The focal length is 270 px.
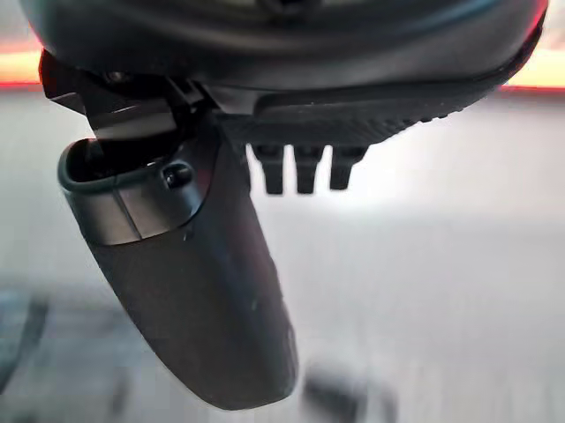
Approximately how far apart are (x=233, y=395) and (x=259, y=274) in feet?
0.18

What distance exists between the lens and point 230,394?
104 mm

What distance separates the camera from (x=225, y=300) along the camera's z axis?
0.08 meters

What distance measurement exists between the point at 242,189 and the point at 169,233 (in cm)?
2.3

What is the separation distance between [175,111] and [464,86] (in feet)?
0.21

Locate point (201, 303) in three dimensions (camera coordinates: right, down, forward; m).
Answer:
(-0.024, 0.024, 0.078)

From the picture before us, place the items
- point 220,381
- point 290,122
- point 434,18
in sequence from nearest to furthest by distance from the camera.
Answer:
point 434,18 < point 290,122 < point 220,381

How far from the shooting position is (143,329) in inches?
3.40

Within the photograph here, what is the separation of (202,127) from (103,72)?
0.02 m

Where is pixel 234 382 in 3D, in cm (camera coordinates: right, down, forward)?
(-1.8, 5.9, 9.8)

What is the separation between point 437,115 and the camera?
6.3 centimetres

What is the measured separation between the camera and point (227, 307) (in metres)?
0.08

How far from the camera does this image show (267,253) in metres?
0.10

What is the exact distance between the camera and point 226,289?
0.254ft

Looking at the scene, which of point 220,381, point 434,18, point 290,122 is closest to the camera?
point 434,18

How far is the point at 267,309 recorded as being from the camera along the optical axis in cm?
9.0

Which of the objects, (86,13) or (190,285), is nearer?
(86,13)

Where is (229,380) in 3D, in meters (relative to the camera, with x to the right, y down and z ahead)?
(-0.019, 0.058, 0.098)

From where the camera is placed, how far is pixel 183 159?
0.06 m

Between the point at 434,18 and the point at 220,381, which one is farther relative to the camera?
the point at 220,381
